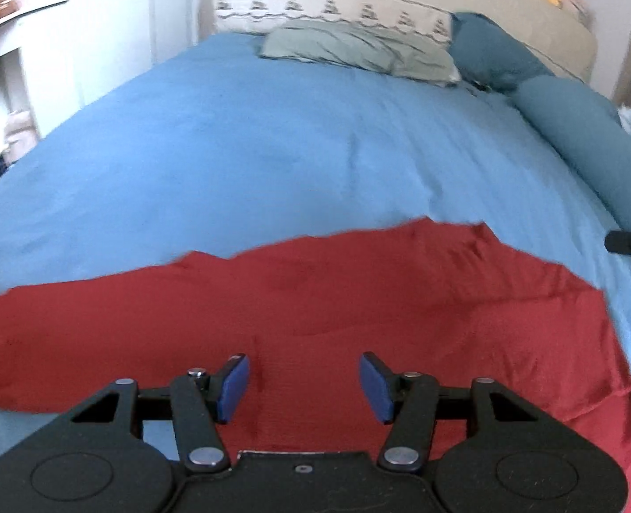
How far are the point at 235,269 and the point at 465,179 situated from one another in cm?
37.8

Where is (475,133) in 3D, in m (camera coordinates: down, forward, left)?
(-0.278, 0.635, -0.350)

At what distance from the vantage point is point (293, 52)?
0.90 metres

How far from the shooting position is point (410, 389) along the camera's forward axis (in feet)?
0.30

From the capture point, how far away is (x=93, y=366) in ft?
0.65

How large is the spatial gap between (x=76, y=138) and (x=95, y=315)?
1.264ft

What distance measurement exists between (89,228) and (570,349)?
515mm

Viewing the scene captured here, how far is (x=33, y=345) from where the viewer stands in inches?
7.56

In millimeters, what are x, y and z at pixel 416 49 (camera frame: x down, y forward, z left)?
(-678, 890, -329)

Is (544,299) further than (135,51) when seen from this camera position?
No

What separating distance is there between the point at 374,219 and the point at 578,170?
0.67 m

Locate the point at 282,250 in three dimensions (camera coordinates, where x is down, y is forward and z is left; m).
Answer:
(-0.006, 0.303, 0.030)

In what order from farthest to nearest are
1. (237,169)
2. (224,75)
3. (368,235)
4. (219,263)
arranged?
(224,75) → (237,169) → (368,235) → (219,263)

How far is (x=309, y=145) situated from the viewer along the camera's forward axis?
1.544 ft

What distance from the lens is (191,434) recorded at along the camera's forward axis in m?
0.06

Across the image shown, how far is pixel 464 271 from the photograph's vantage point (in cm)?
31.4

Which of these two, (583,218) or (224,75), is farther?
(224,75)

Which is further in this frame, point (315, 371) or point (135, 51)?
point (135, 51)

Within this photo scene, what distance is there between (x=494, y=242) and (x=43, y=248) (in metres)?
0.50

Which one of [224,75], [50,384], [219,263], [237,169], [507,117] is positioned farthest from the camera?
[507,117]

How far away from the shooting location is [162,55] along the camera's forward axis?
108.7 cm

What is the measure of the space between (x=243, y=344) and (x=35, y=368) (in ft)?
0.58

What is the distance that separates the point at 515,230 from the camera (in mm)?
390
